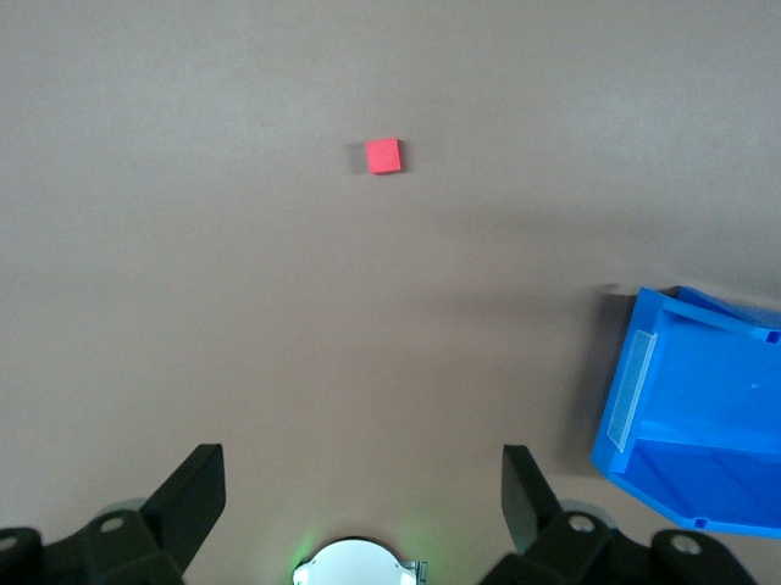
From the end effector fingertips to the red cube at <383, 157> it is 423 mm.
